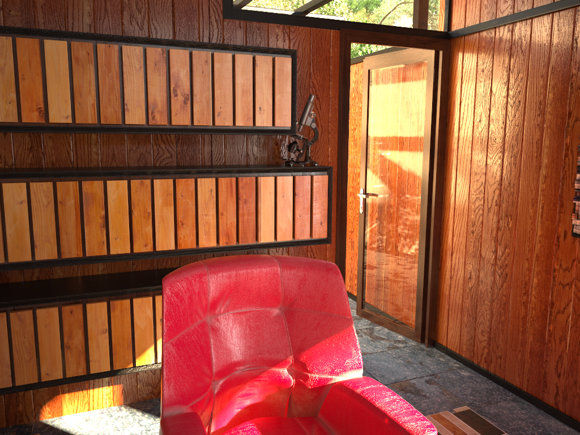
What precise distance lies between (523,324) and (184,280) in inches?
77.2

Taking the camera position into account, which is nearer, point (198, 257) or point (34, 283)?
point (34, 283)

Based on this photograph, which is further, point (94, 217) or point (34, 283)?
point (34, 283)

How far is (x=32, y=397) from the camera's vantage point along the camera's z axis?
237 cm

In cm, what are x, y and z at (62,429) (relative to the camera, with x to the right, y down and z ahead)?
(-105, 98, 233)

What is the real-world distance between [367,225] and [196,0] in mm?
1974

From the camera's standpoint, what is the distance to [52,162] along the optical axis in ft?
7.42

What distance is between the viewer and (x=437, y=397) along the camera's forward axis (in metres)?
2.64

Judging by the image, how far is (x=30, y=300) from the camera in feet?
6.67

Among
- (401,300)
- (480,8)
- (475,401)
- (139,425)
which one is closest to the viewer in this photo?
(139,425)

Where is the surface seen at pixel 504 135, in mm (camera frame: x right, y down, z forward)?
(1137, -437, 2665)

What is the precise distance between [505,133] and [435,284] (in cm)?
106

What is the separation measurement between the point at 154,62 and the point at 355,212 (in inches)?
95.3

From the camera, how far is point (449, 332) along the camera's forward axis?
3154mm

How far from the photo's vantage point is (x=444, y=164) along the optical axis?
311 cm

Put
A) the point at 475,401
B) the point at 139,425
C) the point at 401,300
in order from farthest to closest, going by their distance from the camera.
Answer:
1. the point at 401,300
2. the point at 475,401
3. the point at 139,425

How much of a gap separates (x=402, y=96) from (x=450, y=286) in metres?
1.27

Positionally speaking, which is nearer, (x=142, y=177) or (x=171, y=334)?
(x=171, y=334)

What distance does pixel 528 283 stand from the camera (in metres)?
2.57

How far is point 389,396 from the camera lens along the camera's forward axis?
135 cm

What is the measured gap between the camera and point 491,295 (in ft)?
9.22

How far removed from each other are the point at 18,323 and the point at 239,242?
96cm

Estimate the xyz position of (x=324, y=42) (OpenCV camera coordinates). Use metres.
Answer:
(0.19, -0.94, 2.69)
